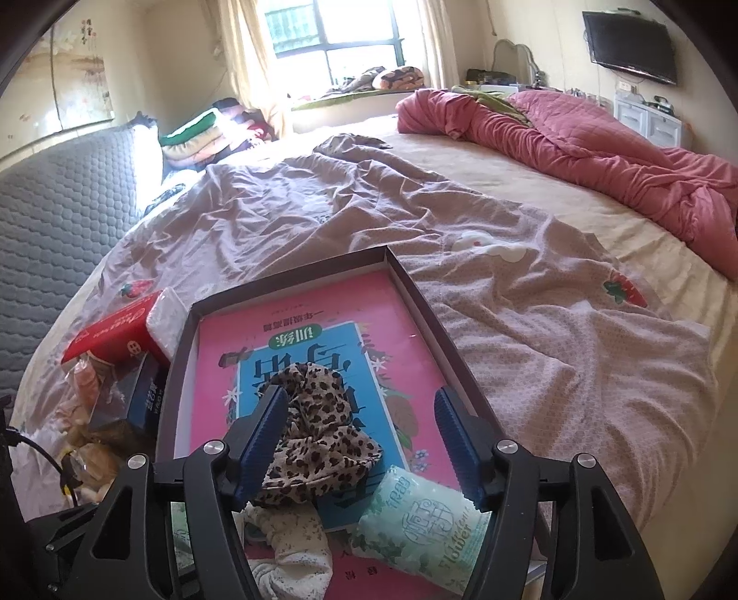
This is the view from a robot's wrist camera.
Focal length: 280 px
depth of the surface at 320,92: 253.2 centimetres
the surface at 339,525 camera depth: 13.6 centimetres
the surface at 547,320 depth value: 21.5 centimetres
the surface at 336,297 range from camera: 28.1 centimetres
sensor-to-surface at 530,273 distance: 25.1 centimetres
